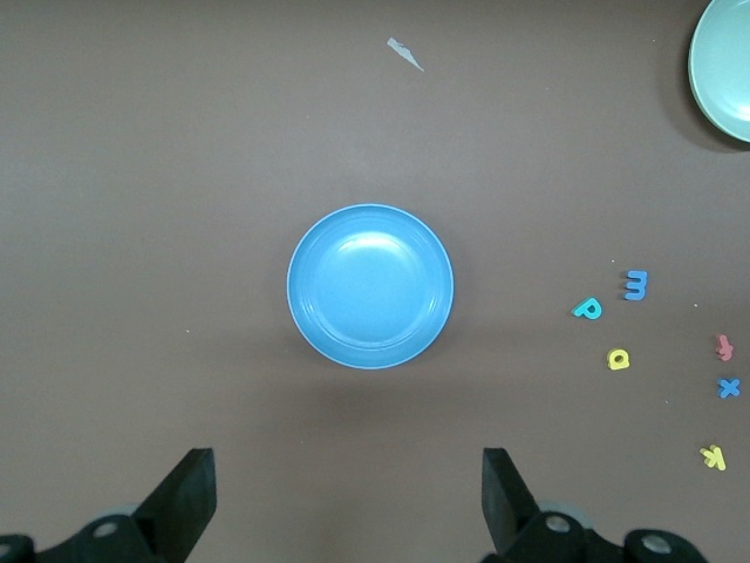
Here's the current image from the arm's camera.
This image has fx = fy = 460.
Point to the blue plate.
(372, 287)
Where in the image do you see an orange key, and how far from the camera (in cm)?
I can't see the orange key here.
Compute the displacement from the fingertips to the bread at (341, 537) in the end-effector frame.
I can't spot any bread.
